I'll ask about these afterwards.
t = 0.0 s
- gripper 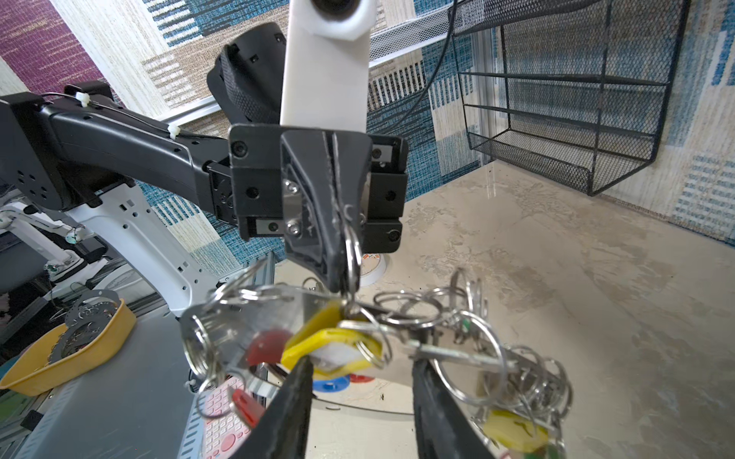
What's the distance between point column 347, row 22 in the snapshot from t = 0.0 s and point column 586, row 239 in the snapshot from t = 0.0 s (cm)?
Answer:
Approx. 52.8 centimetres
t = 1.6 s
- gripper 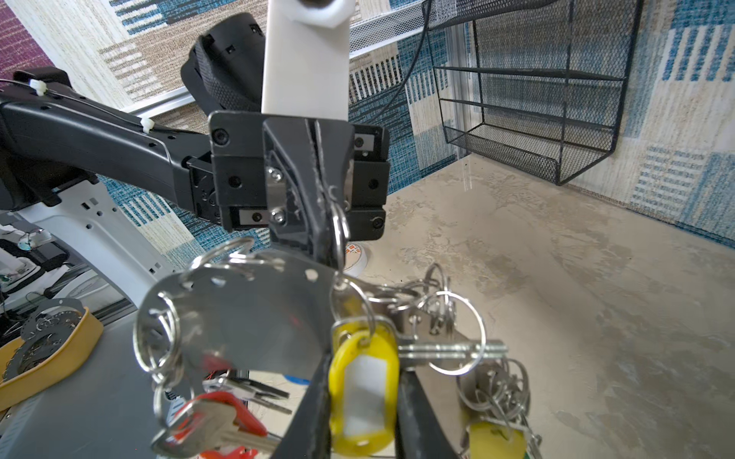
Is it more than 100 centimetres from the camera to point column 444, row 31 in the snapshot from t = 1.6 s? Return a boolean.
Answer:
False
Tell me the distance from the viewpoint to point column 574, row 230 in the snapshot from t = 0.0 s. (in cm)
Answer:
Approx. 47.2 centimetres
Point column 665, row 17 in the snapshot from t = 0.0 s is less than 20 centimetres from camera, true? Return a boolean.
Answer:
False
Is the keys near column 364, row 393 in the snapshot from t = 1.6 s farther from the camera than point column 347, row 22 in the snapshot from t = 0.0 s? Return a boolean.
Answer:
False
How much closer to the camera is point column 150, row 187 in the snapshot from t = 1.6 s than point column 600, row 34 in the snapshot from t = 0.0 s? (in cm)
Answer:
18.8 centimetres
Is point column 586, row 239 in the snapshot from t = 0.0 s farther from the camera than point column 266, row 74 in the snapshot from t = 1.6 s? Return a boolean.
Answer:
True
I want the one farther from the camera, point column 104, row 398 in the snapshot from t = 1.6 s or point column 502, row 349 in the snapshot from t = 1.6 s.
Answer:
Point column 104, row 398 in the snapshot from t = 1.6 s
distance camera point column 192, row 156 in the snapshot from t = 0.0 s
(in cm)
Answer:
Approx. 23.9 centimetres
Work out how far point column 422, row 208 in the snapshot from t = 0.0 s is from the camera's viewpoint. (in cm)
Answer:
Approx. 69.5 centimetres
